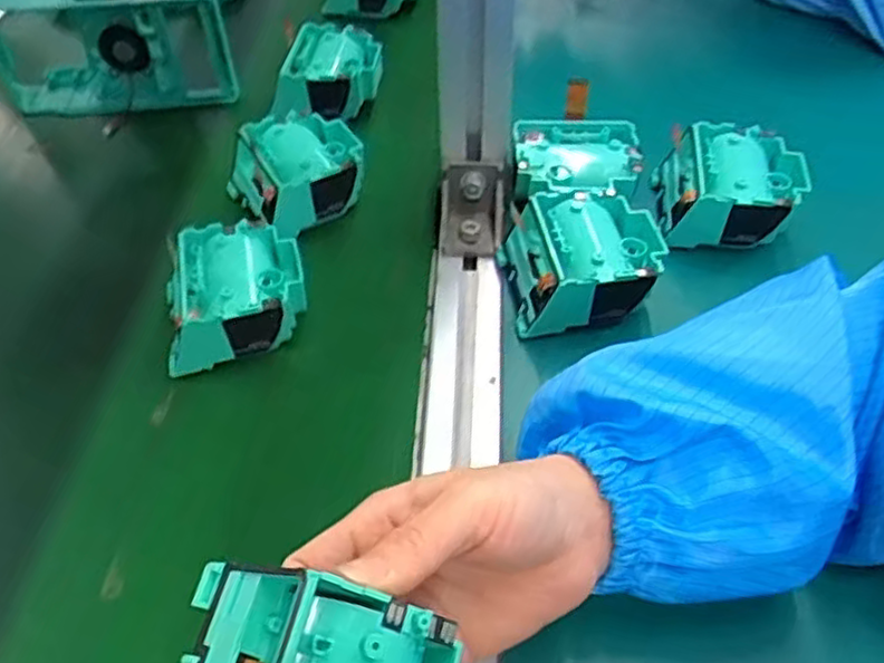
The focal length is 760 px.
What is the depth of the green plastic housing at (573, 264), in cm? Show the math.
Endpoints: (499, 256), (667, 256)
True size ≈ 9.4 cm
Size in pixels = 667 - 499 = 168 px
Distance = focal length · true size / size in pixels = 760 · 9.4 / 168 = 42.5 cm
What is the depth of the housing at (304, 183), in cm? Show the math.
Endpoints: (229, 178), (363, 178)
True size ≈ 8.6 cm
Size in pixels = 363 - 229 = 134 px
Distance = focal length · true size / size in pixels = 760 · 8.6 / 134 = 48.8 cm
